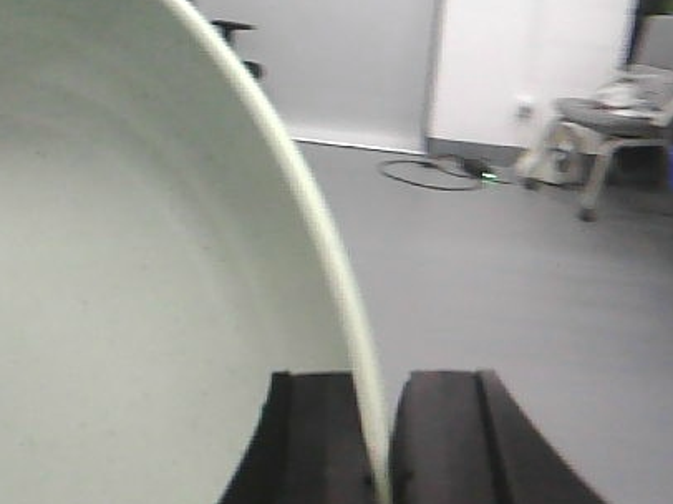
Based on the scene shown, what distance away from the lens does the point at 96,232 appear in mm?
164

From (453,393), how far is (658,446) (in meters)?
1.966

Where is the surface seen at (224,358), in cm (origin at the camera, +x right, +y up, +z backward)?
(-2.0, -1.9, -15.3)

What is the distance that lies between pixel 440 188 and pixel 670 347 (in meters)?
1.520

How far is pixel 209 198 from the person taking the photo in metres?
0.150

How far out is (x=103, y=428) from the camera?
16.5 centimetres

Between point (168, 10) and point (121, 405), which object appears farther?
point (121, 405)

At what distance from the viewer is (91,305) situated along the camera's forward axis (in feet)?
0.544

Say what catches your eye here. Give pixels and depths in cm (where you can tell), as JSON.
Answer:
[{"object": "chair", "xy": [600, 125]}, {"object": "green plate", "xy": [53, 249], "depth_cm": 16.8}]

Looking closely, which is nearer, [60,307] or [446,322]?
[60,307]

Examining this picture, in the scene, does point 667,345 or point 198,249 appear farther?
point 667,345

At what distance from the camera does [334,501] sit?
0.286 ft

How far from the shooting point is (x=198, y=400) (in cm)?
15.7

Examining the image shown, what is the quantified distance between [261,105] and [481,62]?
12.870ft

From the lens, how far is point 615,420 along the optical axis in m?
1.976

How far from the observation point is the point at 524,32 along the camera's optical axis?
12.423 feet

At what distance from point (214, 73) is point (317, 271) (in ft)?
0.116

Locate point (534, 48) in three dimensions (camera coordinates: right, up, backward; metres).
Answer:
(0.935, 0.962, -3.797)
